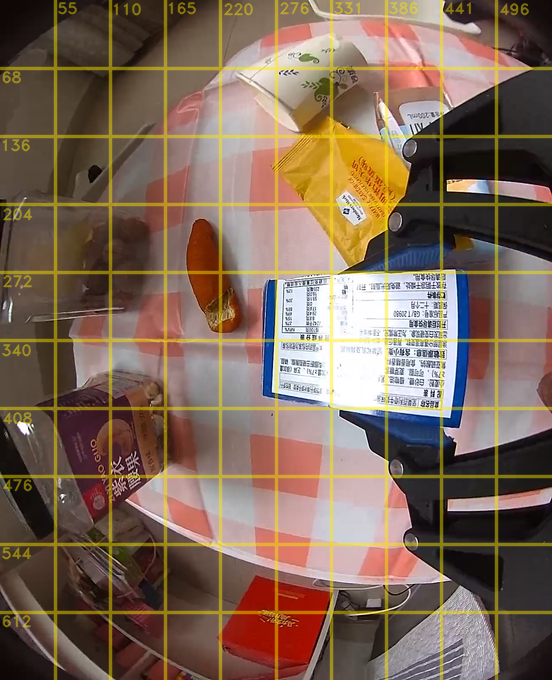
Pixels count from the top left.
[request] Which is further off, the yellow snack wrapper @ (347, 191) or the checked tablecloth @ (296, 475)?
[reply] The checked tablecloth
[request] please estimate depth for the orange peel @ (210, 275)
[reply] Roughly 16.6 centimeters
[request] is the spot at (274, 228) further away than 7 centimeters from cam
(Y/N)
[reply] Y
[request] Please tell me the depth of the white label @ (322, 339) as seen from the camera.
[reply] Roughly 10.9 centimeters
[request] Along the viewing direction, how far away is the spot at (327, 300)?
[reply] Roughly 10.7 centimeters
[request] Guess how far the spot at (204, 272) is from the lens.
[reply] Roughly 16.5 centimeters
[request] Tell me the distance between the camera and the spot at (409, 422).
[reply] Roughly 8.7 centimeters
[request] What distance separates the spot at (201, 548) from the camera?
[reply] Roughly 66.1 centimeters
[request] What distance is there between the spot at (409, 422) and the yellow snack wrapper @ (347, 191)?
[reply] Roughly 13.4 centimeters
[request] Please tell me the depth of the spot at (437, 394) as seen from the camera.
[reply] Roughly 8.2 centimeters
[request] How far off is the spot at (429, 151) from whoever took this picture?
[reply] Roughly 5.4 centimeters
